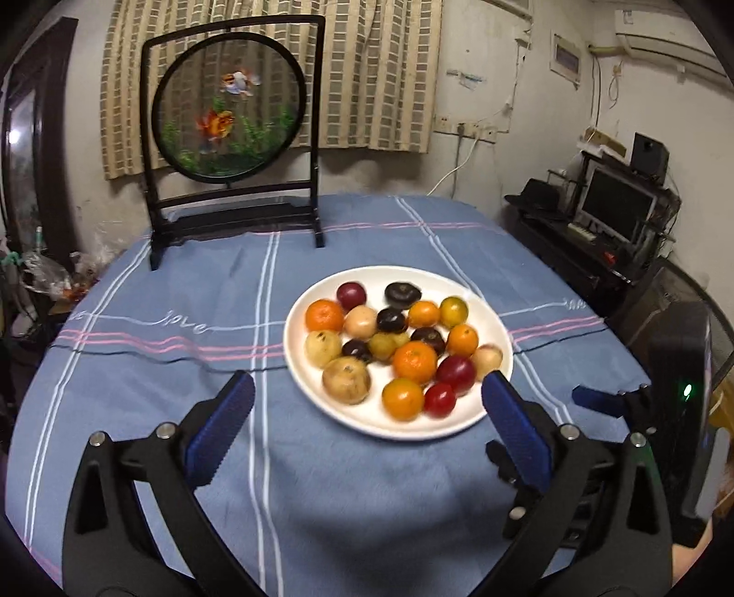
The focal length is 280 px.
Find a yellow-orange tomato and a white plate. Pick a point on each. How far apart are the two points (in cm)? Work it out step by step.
Yellow-orange tomato: pixel (403, 398), depth ≈ 22.8 cm
White plate: pixel (439, 428), depth ≈ 21.4 cm
Difference across the image ≈ 3.9 cm
Depth difference = 22.8 - 21.4 = 1.4 cm
Distance = √(difference across the image² + depth difference²) = √(3.9² + 1.4²) = 4.1 cm
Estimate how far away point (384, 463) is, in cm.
21.0
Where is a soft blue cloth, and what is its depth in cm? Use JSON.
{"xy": [322, 509], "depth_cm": 17.0}
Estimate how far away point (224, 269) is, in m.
0.420
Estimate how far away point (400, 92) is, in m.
0.870
